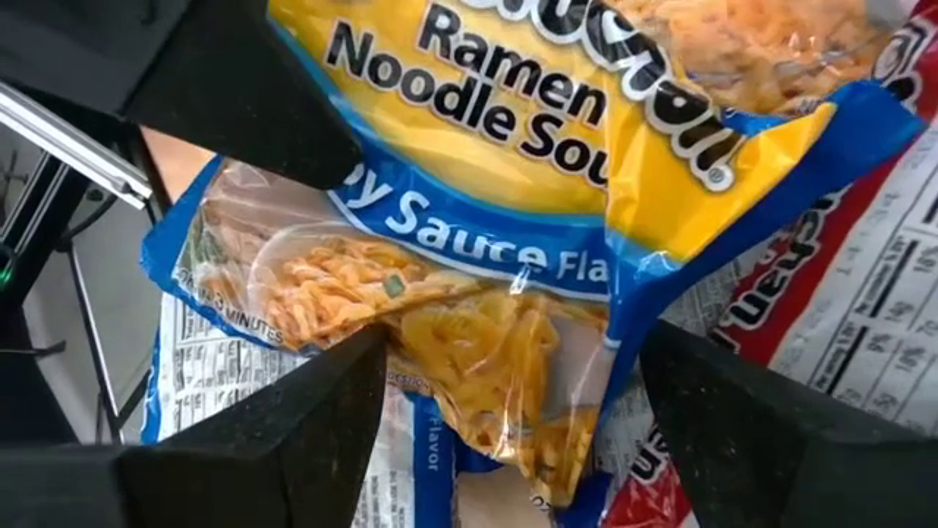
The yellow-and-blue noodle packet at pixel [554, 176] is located 4 cm from the end effector's fingertips.
